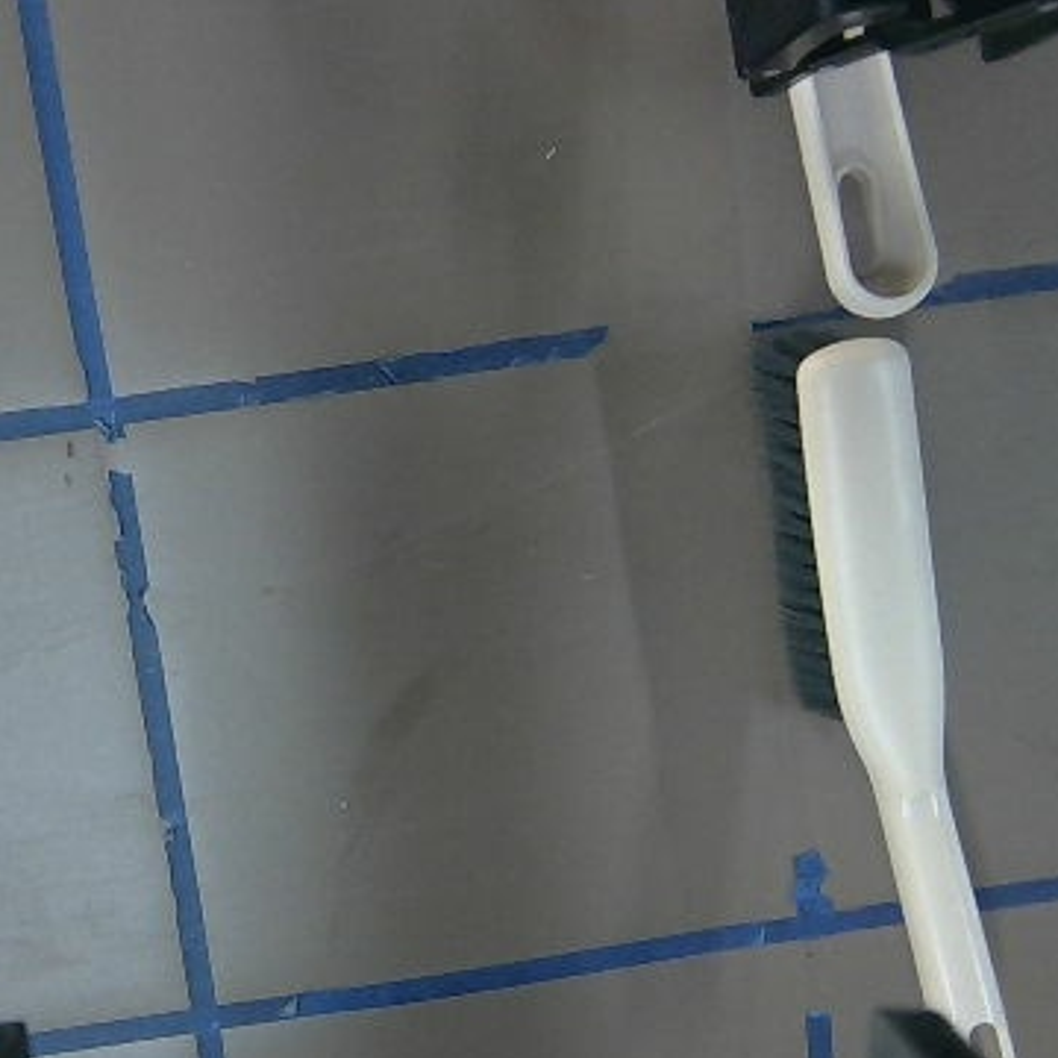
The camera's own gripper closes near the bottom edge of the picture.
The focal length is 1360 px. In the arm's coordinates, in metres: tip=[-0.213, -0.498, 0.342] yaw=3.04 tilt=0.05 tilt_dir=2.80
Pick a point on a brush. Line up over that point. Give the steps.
Brush: pixel (833, 398)
Spot straight below the gripper: (330, 602)
Offset right in the image ≈ 0.168 m
Offset up in the image ≈ 0.071 m
Image right, in the arm's axes = (cos(yaw), sin(yaw)) = (cos(3.04), sin(3.04)) = (-0.995, 0.101)
Image up, in the arm's axes = (-sin(yaw), cos(yaw)) = (-0.101, -0.995)
Move = offset right × image right + offset up × image up = 0.168 × (-0.995, 0.101) + 0.071 × (-0.101, -0.995) = (-0.174, -0.054) m
Target = tip + move = (-0.213, -0.498) + (-0.174, -0.054) = (-0.387, -0.552) m
Distance to move = √((-0.174)² + (-0.054)²) = 0.182 m
Lined up before the move (within 0.02 m)? 0.182 ≥ 0.02, so no
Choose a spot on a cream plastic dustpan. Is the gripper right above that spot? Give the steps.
Cream plastic dustpan: pixel (850, 130)
Spot straight below the gripper: (330, 602)
Offset right in the image ≈ 0.166 m
Offset up in the image ≈ 0.156 m
Image right, in the arm's axes = (cos(yaw), sin(yaw)) = (cos(3.04), sin(3.04)) = (-0.995, 0.101)
Image up, in the arm's axes = (-sin(yaw), cos(yaw)) = (-0.101, -0.995)
Move = offset right × image right + offset up × image up = 0.166 × (-0.995, 0.101) + 0.156 × (-0.101, -0.995) = (-0.181, -0.138) m
Target = tip + move = (-0.213, -0.498) + (-0.181, -0.138) = (-0.394, -0.636) m
Distance to move = √((-0.181)² + (-0.138)²) = 0.228 m
Lined up (within 0.02 m)? 0.228 ≥ 0.02, so no
